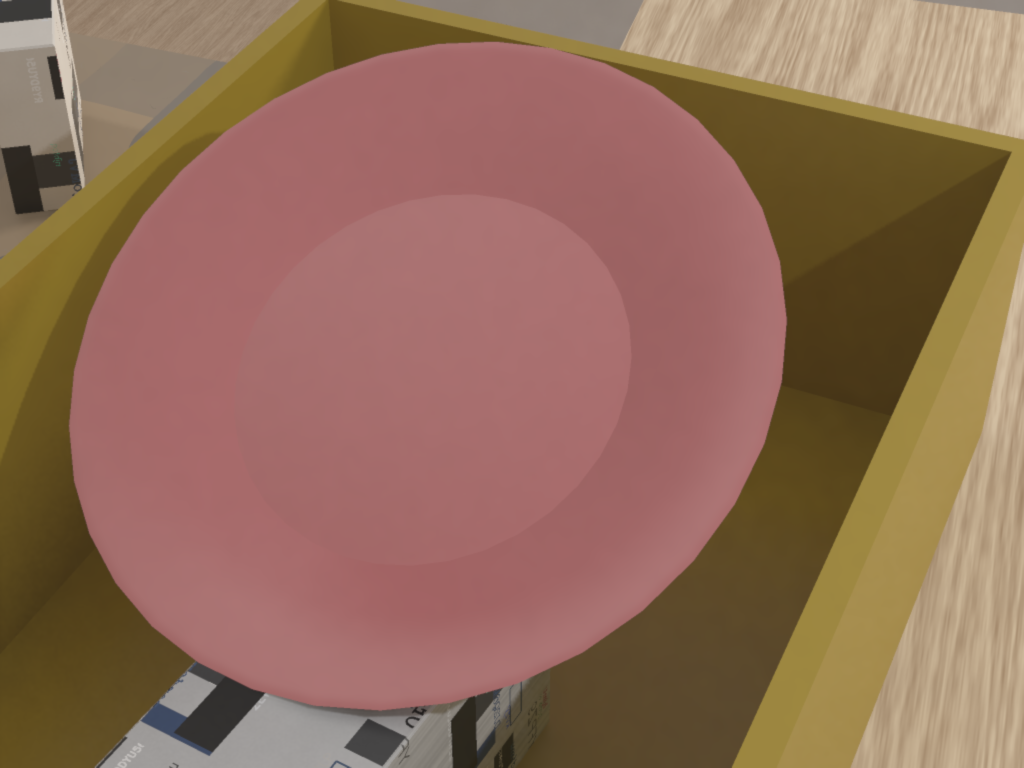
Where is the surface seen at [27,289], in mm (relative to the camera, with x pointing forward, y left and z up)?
(513, 140, 27)

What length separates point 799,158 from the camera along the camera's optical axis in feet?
1.924

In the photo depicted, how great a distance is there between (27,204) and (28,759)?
291 millimetres

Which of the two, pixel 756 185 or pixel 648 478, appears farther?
pixel 756 185

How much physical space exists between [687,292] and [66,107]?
337mm

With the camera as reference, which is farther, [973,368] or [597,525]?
[973,368]

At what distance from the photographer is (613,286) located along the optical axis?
493 millimetres

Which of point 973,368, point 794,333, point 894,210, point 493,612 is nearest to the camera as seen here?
point 493,612

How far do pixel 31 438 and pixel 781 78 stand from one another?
0.423m

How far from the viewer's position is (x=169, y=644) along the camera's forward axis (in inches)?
21.79

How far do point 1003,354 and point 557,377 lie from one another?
0.819 ft

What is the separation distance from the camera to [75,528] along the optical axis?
1.875 feet

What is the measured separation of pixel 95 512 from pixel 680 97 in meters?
0.240

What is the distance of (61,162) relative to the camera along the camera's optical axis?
2.388 feet

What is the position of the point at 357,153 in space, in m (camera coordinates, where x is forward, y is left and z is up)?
(0.527, 0.046, 0.068)

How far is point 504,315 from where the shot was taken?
19.58 inches

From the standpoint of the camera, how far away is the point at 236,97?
1.939 feet

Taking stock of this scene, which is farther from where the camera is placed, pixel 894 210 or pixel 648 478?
pixel 894 210

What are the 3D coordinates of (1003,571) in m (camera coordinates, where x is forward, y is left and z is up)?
(0.580, -0.160, -0.061)

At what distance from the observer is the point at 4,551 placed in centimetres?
53.8

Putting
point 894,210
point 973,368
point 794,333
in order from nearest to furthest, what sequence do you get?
point 973,368 < point 894,210 < point 794,333

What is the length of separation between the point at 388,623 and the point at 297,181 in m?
0.144

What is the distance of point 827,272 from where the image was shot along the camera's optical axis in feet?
1.998
